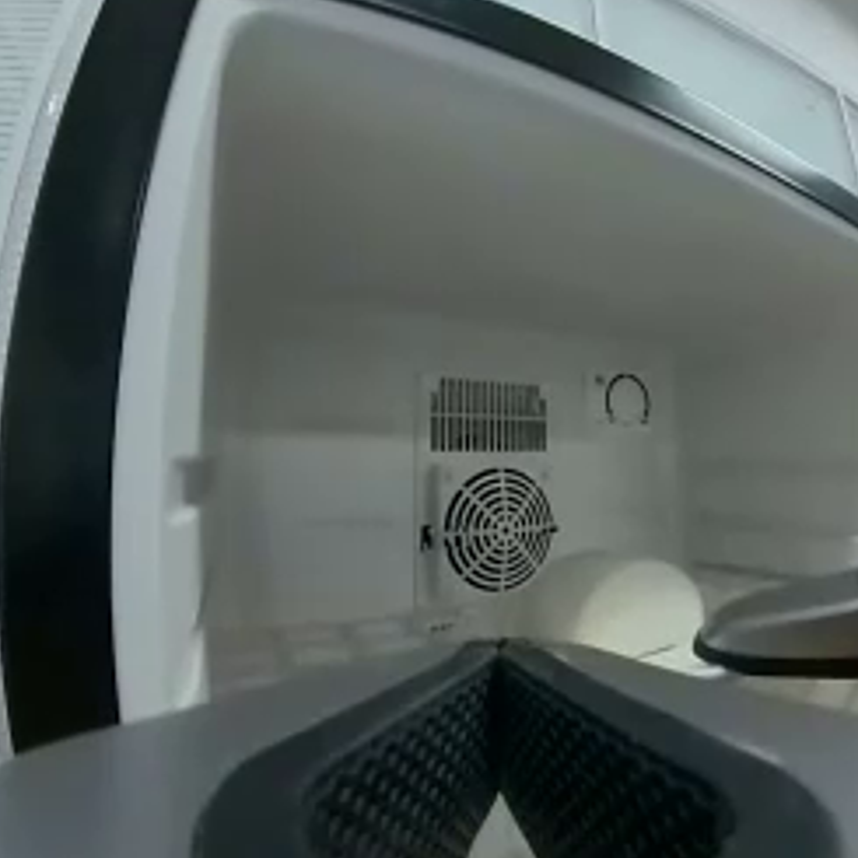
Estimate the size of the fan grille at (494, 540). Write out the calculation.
True span ≈ 8.0 cm
Edges: (478, 590), (517, 470)
Span in pixels = √((517 - 478)² + (590 - 470)²) = 126 px
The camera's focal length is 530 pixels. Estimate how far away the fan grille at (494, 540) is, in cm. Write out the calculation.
Depth = focal length · true span / span in pixels = 530 · 8.0 / 126 = 33.7 cm
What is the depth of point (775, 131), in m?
1.34
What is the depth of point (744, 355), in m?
0.36
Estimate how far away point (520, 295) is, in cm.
28.9
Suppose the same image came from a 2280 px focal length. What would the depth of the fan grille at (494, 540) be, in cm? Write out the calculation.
Depth = focal length · true span / span in pixels = 2280 · 8.0 / 126 = 144.8 cm
